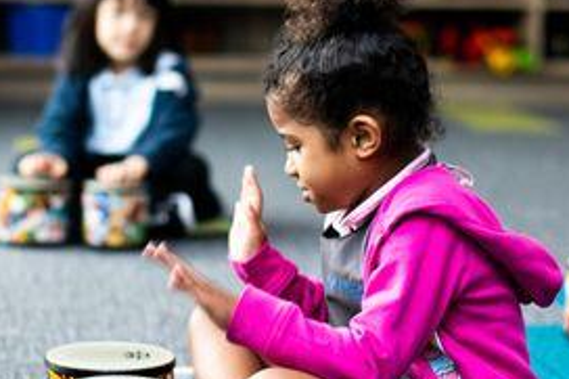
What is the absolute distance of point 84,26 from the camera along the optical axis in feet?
11.4

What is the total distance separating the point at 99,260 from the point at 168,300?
0.42m

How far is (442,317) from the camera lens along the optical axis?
1.79 metres

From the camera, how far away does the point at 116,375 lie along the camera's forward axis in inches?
74.1

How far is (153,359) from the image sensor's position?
6.42 ft

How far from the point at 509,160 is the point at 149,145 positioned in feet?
5.29

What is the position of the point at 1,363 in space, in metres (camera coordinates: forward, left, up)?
(2.45, 0.43, -0.26)

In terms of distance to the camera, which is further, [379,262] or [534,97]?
[534,97]

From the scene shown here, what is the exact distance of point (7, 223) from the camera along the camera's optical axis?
11.1 ft

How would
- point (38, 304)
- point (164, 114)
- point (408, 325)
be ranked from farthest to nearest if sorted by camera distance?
point (164, 114)
point (38, 304)
point (408, 325)

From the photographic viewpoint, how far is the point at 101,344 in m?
2.01

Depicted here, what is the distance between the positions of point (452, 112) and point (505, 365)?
13.9ft

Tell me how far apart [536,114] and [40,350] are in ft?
12.5

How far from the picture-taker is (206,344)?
6.67 feet

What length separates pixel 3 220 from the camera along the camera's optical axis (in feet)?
11.1

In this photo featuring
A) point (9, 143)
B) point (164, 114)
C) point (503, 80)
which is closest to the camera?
point (164, 114)

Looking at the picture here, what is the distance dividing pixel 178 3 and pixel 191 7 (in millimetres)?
245

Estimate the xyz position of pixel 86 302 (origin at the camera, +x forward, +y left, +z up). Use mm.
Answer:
(2888, 349, -199)

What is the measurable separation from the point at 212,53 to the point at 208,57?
6.1 inches

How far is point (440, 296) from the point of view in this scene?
5.75 feet

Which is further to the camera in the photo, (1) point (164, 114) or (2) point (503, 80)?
(2) point (503, 80)

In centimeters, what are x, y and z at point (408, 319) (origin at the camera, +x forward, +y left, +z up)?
(173, -13, -14)

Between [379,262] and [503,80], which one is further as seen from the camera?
[503,80]
